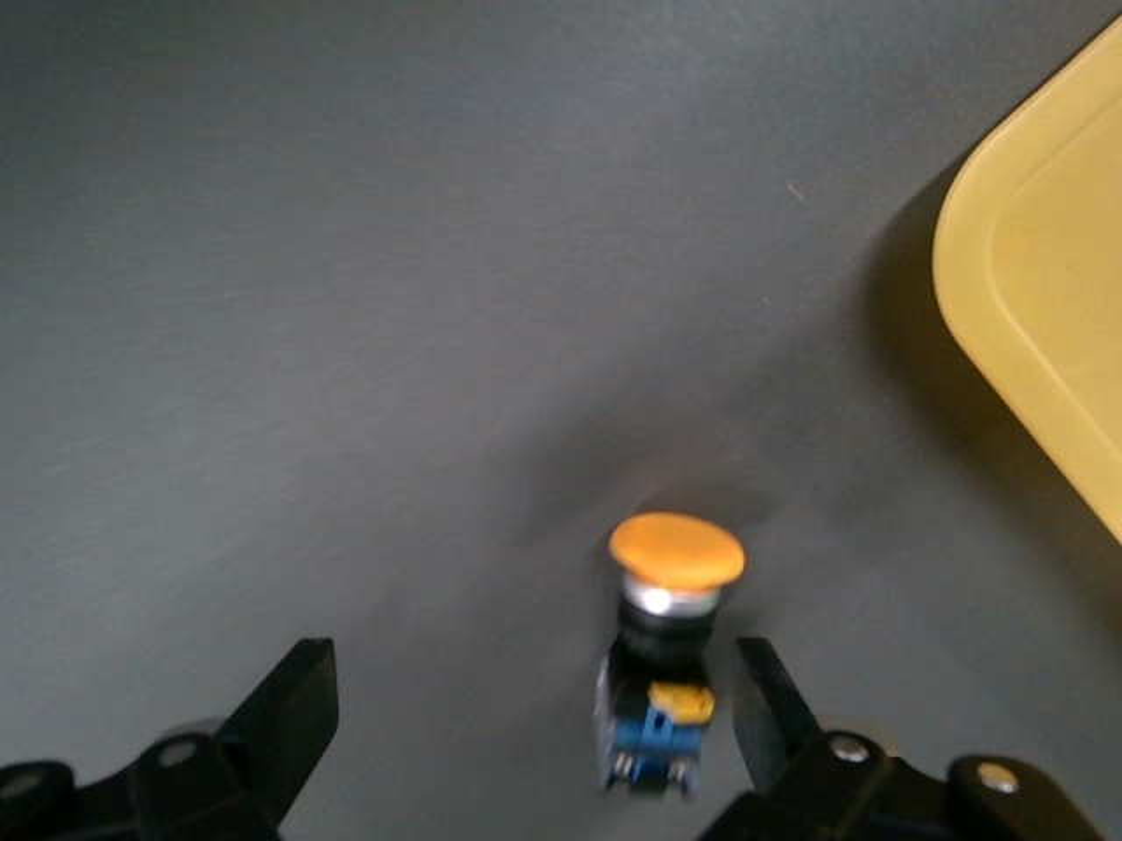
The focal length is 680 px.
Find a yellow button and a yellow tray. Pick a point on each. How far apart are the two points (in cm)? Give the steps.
Yellow button: at (672, 551), depth ≈ 19.4 cm
Yellow tray: at (1029, 219), depth ≈ 19.7 cm
Gap across the image ≈ 14.3 cm
Depth gap = 19.7 − 19.4 = 0.3 cm
Straight-line distance = √(gap across the image² + depth gap²) = √(14.3² + 0.3²) = 14.3 cm
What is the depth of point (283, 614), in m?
0.22
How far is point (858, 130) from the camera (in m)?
0.19
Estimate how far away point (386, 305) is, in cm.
20.1
